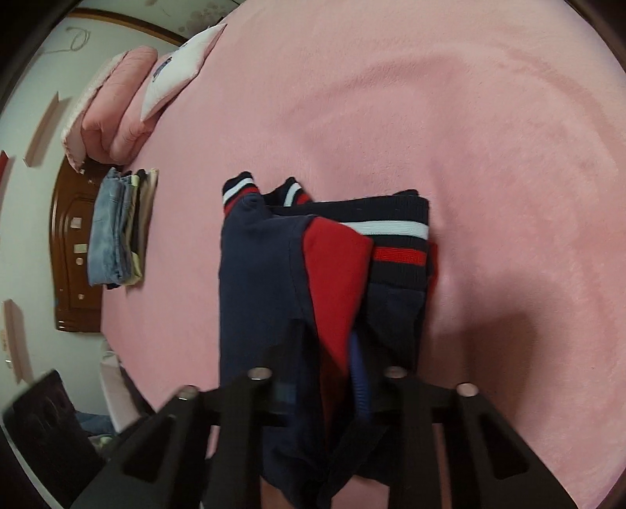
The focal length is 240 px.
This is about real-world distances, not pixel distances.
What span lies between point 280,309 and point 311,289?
2.0 centimetres

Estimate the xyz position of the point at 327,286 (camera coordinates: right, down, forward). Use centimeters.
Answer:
(0.6, 1.1, 10.3)

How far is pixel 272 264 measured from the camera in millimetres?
115

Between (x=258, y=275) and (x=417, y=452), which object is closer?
(x=417, y=452)

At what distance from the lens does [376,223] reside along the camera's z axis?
0.11m

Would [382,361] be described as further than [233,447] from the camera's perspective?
Yes

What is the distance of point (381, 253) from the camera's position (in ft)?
0.35

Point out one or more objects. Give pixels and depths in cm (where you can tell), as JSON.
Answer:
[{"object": "wooden headboard", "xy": [70, 255]}, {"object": "garment", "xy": [258, 282], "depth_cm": 12.1}]

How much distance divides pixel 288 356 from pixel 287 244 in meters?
0.05

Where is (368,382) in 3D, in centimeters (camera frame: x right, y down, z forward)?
(1.7, 3.7, 6.6)

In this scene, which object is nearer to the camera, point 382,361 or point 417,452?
point 417,452

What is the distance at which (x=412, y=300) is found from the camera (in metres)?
0.10

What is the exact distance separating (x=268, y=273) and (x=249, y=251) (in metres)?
0.02

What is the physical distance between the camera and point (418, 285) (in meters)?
0.10

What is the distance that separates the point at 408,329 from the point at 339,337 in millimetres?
33

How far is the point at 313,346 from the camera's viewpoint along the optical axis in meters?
0.10

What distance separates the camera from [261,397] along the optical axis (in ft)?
0.21

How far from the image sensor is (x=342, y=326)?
98mm
